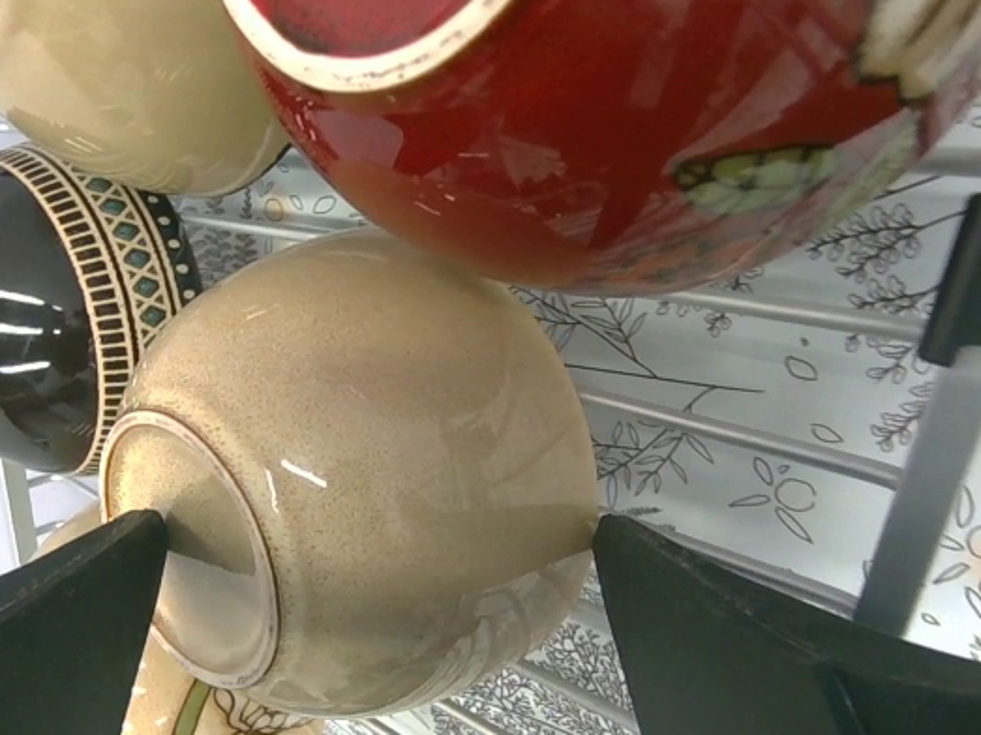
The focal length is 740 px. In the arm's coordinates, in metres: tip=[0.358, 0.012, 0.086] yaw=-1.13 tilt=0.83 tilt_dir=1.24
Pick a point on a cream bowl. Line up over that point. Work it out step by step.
Cream bowl: at (104, 81)
Where the gripper would land: (379, 530)
Offset right in the image ≈ -0.060 m
Offset up in the image ≈ 0.086 m
Image right, in the arm's axes = (cos(yaw), sin(yaw)) = (cos(-1.13), sin(-1.13)) = (0.427, -0.904)
Image up, in the arm's axes = (-sin(yaw), cos(yaw)) = (0.904, 0.427)
Move = offset right * image right + offset up * image up = -0.060 * (0.427, -0.904) + 0.086 * (0.904, 0.427) = (0.052, 0.091) m
Target = tip + move = (0.358, 0.012) + (0.052, 0.091) = (0.410, 0.103) m
Length of the move = sqrt(0.052^2 + 0.091^2) = 0.105 m
Lined up before the move (within 0.02 m)? 0.105 >= 0.02, so no
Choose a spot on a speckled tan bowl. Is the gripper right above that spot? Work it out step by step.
Speckled tan bowl: at (366, 473)
Where the gripper would land: (379, 530)
Offset right in the image ≈ 0.013 m
Offset up in the image ≈ 0.021 m
Image right, in the arm's axes = (cos(yaw), sin(yaw)) = (cos(-1.13), sin(-1.13)) = (0.427, -0.904)
Image up, in the arm's axes = (-sin(yaw), cos(yaw)) = (0.904, 0.427)
Move = offset right * image right + offset up * image up = 0.013 * (0.427, -0.904) + 0.021 * (0.904, 0.427) = (0.025, -0.003) m
Target = tip + move = (0.358, 0.012) + (0.025, -0.003) = (0.383, 0.009) m
Length of the move = sqrt(0.025^2 + (-0.003)^2) = 0.025 m
Lined up (within 0.02 m)? 0.025 >= 0.02, so no
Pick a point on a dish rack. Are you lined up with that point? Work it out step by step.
Dish rack: at (702, 387)
Where the gripper would land: (379, 530)
Offset right in the image ≈ 0.039 m
Offset up in the image ≈ 0.021 m
Image right, in the arm's axes = (cos(yaw), sin(yaw)) = (cos(-1.13), sin(-1.13)) = (0.427, -0.904)
Image up, in the arm's axes = (-sin(yaw), cos(yaw)) = (0.904, 0.427)
Move = offset right * image right + offset up * image up = 0.039 * (0.427, -0.904) + 0.021 * (0.904, 0.427) = (0.036, -0.026) m
Target = tip + move = (0.358, 0.012) + (0.036, -0.026) = (0.394, -0.014) m
Length of the move = sqrt(0.036^2 + (-0.026)^2) = 0.044 m
Lined up (within 0.02 m)? 0.044 >= 0.02, so no
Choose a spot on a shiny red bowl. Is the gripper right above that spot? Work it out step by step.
Shiny red bowl: at (608, 117)
Where the gripper would land: (379, 530)
Offset right in the image ≈ 0.052 m
Offset up in the image ≈ 0.073 m
Image right, in the arm's axes = (cos(yaw), sin(yaw)) = (cos(-1.13), sin(-1.13)) = (0.427, -0.904)
Image up, in the arm's axes = (-sin(yaw), cos(yaw)) = (0.904, 0.427)
Move = offset right * image right + offset up * image up = 0.052 * (0.427, -0.904) + 0.073 * (0.904, 0.427) = (0.088, -0.016) m
Target = tip + move = (0.358, 0.012) + (0.088, -0.016) = (0.446, -0.004) m
Length of the move = sqrt(0.088^2 + (-0.016)^2) = 0.089 m
Lined up (within 0.02 m)? 0.089 >= 0.02, so no
